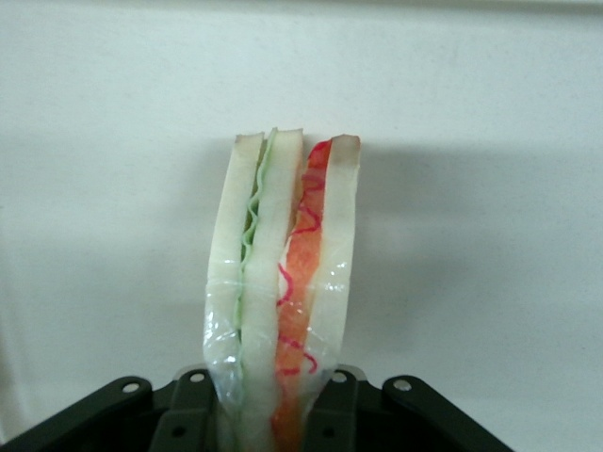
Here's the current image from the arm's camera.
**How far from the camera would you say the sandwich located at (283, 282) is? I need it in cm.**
10.9

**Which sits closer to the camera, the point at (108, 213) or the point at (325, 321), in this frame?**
point at (325, 321)

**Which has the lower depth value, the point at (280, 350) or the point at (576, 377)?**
point at (280, 350)

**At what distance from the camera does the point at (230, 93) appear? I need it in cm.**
15.7

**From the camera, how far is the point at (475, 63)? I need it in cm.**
15.1

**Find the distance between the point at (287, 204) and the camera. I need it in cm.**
11.7

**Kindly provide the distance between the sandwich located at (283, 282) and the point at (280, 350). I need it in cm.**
2.0

